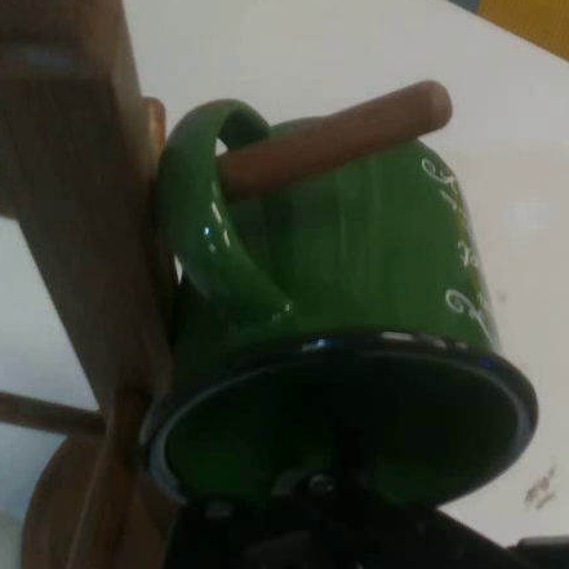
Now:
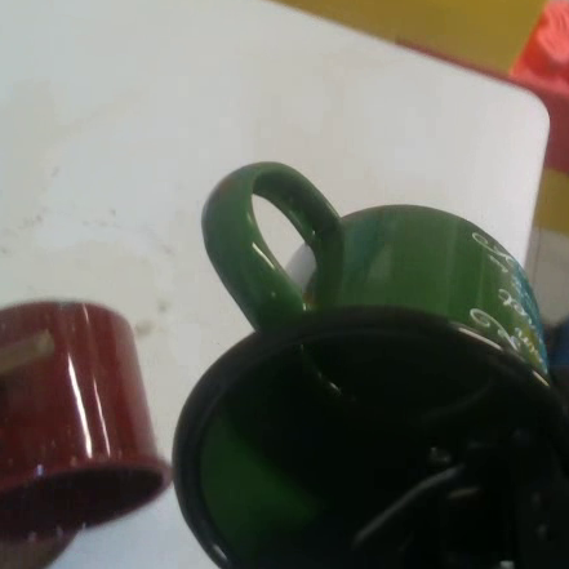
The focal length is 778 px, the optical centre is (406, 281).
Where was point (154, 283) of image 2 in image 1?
hidden
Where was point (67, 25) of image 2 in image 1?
[392, 76]
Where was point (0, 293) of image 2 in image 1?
hidden
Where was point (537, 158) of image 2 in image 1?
out of view
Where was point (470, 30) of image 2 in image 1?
out of view
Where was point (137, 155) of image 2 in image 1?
hidden
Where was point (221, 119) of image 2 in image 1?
[529, 194]
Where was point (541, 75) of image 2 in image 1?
out of view
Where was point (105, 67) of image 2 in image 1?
hidden
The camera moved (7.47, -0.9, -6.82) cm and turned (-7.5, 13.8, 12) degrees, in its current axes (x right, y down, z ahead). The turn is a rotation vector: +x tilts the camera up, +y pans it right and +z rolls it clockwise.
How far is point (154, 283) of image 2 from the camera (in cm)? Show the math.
Match in image 1: hidden, so can't triangulate
Depth by eye ≈ 51.5 cm
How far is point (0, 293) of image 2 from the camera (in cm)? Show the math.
Match in image 1: hidden, so can't triangulate
Depth by eye ≈ 48.7 cm
